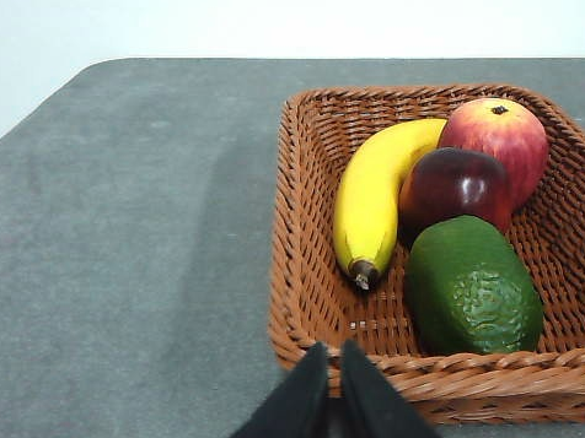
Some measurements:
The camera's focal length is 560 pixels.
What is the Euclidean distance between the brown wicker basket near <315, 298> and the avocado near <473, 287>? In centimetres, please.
~7.0 cm
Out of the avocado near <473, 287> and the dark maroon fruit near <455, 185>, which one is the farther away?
Looks like the dark maroon fruit.
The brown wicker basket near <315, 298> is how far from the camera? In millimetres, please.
The brown wicker basket near <315, 298> sits about 252 mm away.
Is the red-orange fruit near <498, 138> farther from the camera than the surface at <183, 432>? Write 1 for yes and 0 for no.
1
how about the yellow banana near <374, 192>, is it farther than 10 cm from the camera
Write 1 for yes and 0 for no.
1
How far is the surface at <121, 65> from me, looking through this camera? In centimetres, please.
The camera is 70.9 cm from the surface at <121, 65>.
